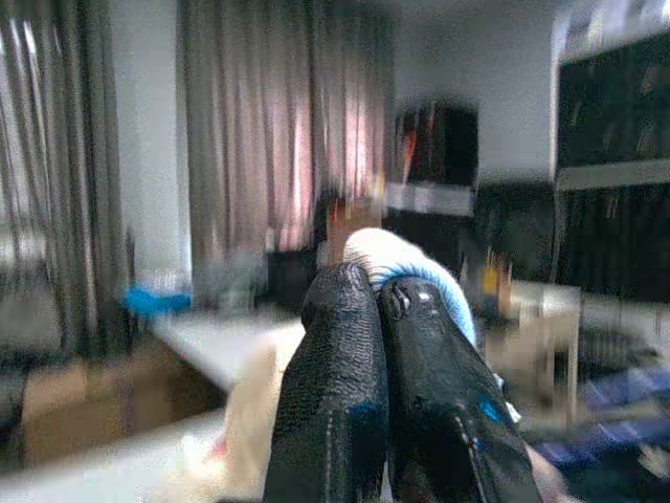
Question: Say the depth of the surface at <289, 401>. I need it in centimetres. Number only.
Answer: 6.3

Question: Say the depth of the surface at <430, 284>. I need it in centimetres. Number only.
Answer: 8.4

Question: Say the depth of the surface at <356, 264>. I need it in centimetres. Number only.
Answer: 9.4

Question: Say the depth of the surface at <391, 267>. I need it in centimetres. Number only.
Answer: 9.3

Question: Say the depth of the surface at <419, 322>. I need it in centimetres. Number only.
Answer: 7.2

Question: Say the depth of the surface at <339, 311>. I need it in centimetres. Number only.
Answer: 7.3

